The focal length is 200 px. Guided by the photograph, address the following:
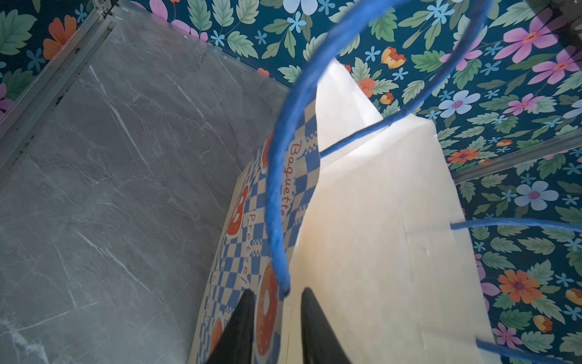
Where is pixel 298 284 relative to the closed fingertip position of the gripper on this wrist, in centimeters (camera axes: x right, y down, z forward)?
(2.5, 7.1, 16.9)

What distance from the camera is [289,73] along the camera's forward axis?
52.4 cm

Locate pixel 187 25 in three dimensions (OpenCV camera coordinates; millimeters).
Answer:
(-208, -335, 456)

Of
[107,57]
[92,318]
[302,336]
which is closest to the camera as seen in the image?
[302,336]

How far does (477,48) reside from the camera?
43.0 cm

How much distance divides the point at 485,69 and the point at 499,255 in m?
0.61

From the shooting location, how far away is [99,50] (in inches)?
14.14

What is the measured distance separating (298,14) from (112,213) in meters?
0.48

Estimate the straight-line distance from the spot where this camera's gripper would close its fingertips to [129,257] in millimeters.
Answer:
287

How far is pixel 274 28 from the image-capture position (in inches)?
17.49

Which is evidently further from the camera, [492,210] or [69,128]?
[492,210]

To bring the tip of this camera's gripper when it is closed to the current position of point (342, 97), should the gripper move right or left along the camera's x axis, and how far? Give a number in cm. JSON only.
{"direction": "right", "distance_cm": 5.0}

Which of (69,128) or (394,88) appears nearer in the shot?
(69,128)

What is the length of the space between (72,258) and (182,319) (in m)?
0.16

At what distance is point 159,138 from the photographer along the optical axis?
1.159 feet

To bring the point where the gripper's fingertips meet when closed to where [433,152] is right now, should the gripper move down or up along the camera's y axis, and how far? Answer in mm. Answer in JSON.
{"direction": "up", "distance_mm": 78}

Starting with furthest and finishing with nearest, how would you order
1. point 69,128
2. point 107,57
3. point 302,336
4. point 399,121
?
point 107,57, point 69,128, point 399,121, point 302,336

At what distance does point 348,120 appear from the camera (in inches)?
6.80

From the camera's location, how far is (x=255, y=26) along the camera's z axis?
0.44 m

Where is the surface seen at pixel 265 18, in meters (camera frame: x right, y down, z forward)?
(-0.031, -0.329, 0.431)

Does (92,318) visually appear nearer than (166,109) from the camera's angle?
Yes

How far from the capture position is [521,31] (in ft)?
1.29

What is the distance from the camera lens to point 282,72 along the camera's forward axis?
0.52 m

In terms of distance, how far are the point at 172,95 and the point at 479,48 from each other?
0.64m

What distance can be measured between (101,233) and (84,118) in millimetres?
172

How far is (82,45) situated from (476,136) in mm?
1011

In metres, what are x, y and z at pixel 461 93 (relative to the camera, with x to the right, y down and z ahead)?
(0.464, -0.216, 0.517)
